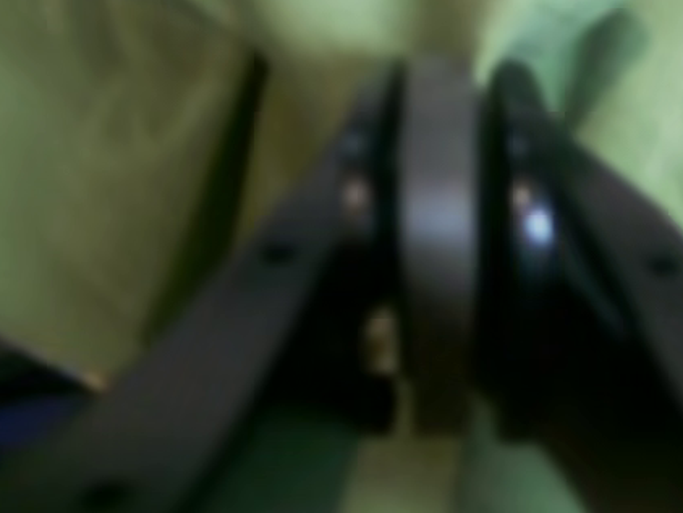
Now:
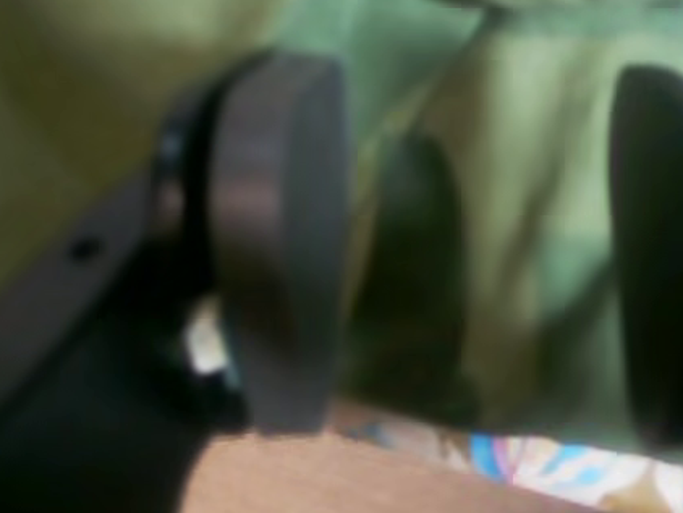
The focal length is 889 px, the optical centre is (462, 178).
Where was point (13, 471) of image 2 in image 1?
on the gripper
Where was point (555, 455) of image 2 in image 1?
out of view
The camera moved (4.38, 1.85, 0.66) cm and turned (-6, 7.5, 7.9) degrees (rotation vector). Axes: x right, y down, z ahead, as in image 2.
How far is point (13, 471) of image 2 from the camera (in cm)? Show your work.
In image 1: it moves with the camera, so can't triangulate
Depth ~ 6.4 cm
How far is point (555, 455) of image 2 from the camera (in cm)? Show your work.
In image 1: out of view, so can't triangulate
Depth ~ 19.4 cm
